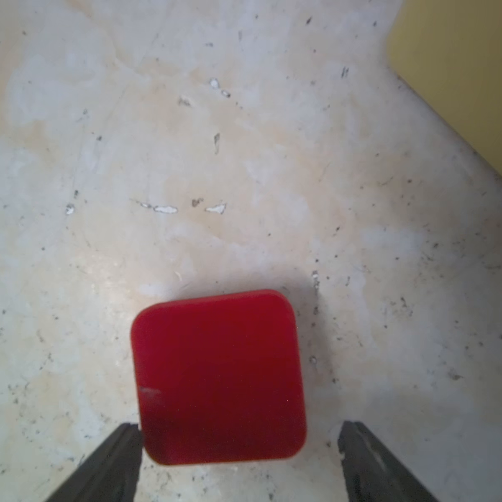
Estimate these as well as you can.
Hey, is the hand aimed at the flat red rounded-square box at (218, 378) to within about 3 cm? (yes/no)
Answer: yes
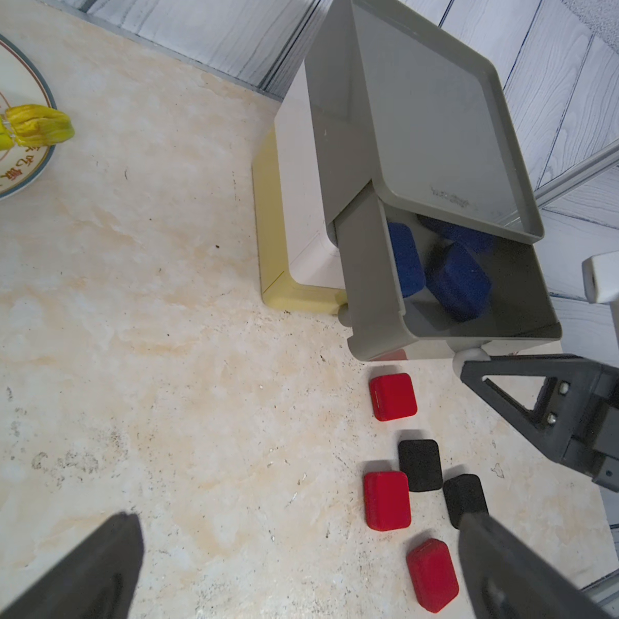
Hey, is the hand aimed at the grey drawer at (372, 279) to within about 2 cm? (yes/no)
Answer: no
